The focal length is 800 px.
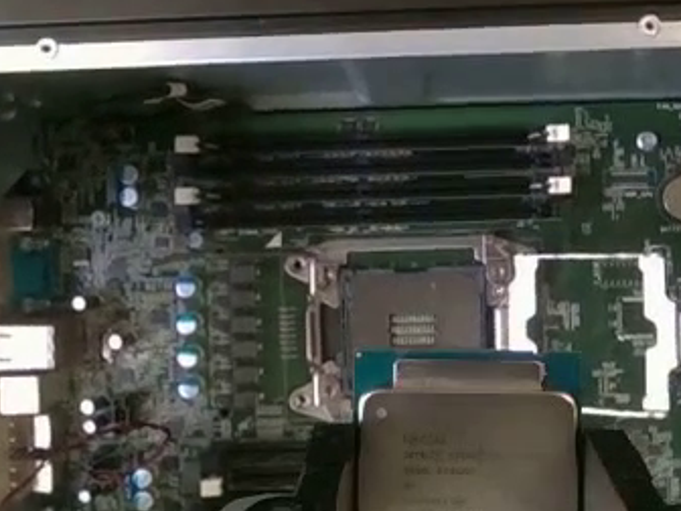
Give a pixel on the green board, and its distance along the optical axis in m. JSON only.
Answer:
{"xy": [122, 244], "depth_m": 0.341}

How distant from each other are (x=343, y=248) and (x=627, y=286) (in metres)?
0.117

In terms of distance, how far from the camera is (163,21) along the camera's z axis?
184 millimetres

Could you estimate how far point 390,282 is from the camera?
1.073 feet

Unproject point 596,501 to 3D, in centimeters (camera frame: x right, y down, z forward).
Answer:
(4.5, 4.3, 14.0)

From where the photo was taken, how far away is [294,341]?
33.5 centimetres

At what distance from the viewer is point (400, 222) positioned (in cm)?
32.7

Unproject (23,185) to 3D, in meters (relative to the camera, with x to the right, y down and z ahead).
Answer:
(-0.127, -0.029, 0.332)

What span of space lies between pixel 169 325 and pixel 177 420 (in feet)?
0.130

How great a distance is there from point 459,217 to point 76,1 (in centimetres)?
18.2

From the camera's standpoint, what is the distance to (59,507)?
13.46 inches

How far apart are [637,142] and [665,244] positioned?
43 mm

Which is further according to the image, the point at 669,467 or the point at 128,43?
the point at 669,467

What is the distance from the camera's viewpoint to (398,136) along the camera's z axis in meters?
0.326

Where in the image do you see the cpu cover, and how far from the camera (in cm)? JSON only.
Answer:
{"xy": [657, 339], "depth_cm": 29.0}

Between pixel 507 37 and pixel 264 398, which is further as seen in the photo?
pixel 264 398

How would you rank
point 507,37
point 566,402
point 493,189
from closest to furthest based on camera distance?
point 566,402 → point 507,37 → point 493,189

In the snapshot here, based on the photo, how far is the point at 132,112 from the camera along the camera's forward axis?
1.055ft

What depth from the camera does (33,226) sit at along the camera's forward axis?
32.3cm
